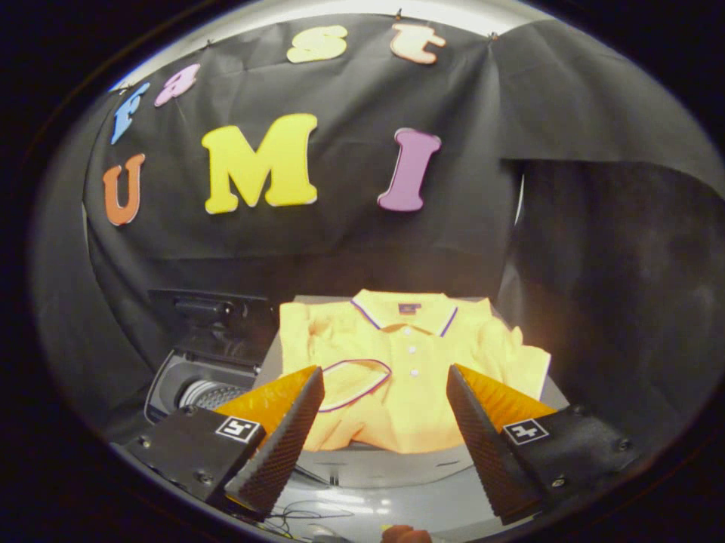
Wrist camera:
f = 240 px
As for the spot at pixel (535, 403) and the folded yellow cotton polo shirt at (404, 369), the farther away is the folded yellow cotton polo shirt at (404, 369).
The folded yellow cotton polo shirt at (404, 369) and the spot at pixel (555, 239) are 58 cm apart.
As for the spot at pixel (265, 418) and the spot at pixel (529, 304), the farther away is the spot at pixel (529, 304).
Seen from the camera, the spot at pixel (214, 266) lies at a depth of 73 cm.
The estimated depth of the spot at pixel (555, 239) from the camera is 50 cm.
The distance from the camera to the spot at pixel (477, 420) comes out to 7 cm.
